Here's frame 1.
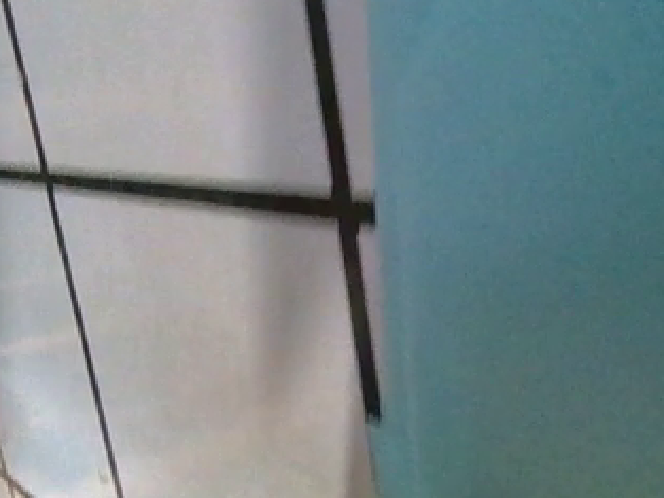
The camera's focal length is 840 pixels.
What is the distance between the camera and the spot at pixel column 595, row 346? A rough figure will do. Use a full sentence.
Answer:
Measured from the camera, the spot at pixel column 595, row 346 is 7 cm away.
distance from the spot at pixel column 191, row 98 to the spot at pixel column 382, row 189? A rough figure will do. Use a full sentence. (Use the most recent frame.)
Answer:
The Euclidean distance from the spot at pixel column 191, row 98 to the spot at pixel column 382, row 189 measures 4 cm.
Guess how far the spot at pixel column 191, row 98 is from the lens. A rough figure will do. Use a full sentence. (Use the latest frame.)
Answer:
The spot at pixel column 191, row 98 lies at roughly 12 cm from the camera.
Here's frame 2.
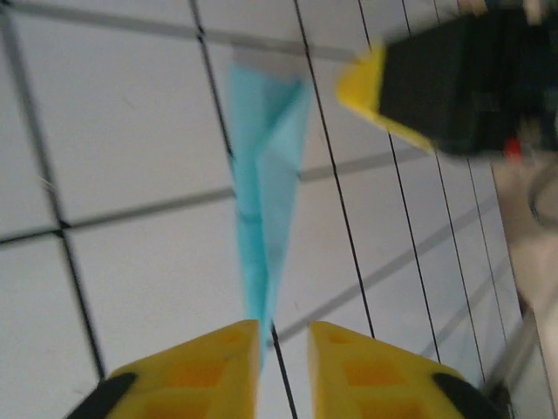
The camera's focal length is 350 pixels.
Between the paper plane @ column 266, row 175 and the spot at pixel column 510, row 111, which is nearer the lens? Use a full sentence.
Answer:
Of the spot at pixel column 510, row 111 and the paper plane @ column 266, row 175, the one in front from the camera's view is the spot at pixel column 510, row 111.
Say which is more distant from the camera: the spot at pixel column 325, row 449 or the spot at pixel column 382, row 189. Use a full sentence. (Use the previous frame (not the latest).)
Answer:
Ranking the spot at pixel column 325, row 449 and the spot at pixel column 382, row 189 by depth, the farther comes out as the spot at pixel column 325, row 449.
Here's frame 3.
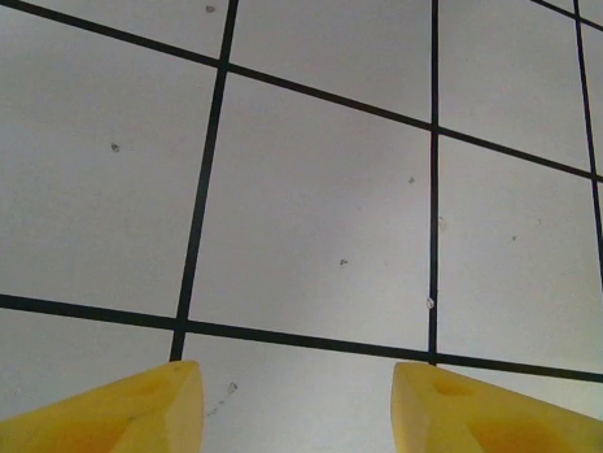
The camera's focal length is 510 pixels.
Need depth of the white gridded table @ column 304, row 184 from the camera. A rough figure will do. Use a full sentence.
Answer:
The photo places the white gridded table @ column 304, row 184 at a depth of 20 cm.
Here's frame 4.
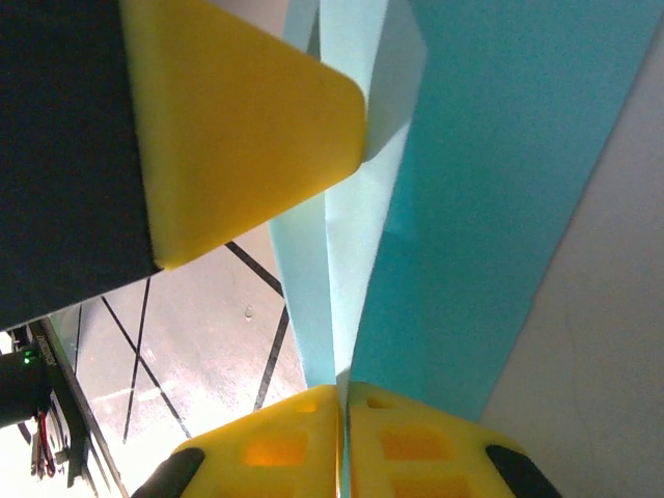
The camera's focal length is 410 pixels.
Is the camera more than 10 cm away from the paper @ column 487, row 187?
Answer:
no
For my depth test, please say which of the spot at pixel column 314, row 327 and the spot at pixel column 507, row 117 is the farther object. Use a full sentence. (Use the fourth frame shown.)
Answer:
Depth comparison of the spot at pixel column 314, row 327 and the spot at pixel column 507, row 117: the farther is the spot at pixel column 314, row 327.
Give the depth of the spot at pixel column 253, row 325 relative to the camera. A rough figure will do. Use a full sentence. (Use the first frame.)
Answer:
From where the picture was taken, the spot at pixel column 253, row 325 is about 12 cm away.
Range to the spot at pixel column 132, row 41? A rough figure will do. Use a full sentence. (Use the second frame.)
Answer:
The camera's distance to the spot at pixel column 132, row 41 comes out to 18 cm.
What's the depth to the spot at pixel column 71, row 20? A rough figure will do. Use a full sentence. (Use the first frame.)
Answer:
Along the camera's viewing axis, the spot at pixel column 71, row 20 is 15 cm out.
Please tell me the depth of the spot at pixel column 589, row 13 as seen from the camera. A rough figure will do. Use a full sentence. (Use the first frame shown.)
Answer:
The depth of the spot at pixel column 589, row 13 is 6 cm.
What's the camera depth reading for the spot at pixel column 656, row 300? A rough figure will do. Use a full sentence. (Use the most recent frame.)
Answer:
Measured from the camera, the spot at pixel column 656, row 300 is 7 cm away.
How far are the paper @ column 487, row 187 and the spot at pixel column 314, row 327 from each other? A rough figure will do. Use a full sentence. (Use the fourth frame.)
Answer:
The direct distance between the paper @ column 487, row 187 and the spot at pixel column 314, row 327 works out to 7 cm.
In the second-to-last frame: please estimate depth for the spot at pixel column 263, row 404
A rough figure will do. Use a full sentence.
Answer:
The camera depth at the spot at pixel column 263, row 404 is 18 cm.
